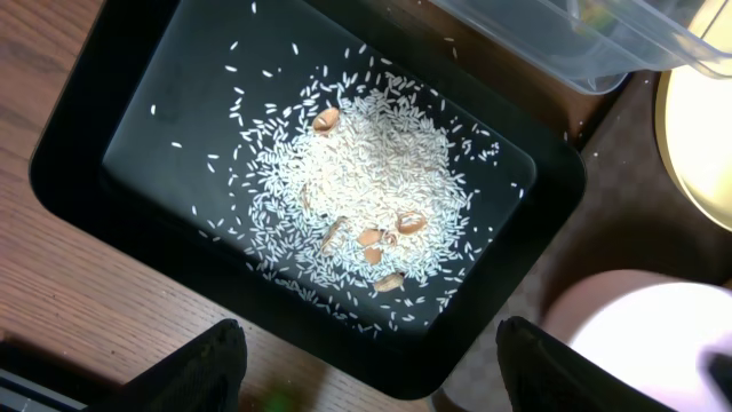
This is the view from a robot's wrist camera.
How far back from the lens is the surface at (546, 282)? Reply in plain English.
The surface at (546, 282) appears at a camera distance of 26.2 cm.

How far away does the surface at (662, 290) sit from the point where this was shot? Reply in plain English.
From where the picture was taken, the surface at (662, 290) is about 21.3 cm away.

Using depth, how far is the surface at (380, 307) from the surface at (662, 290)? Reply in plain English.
The distance separating the surface at (380, 307) and the surface at (662, 290) is roughly 17.1 cm.

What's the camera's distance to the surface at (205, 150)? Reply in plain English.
The surface at (205, 150) appears at a camera distance of 23.7 cm.

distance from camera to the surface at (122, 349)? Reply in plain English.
Looking through the camera, the surface at (122, 349) is about 26.9 cm away.

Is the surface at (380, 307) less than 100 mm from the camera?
no

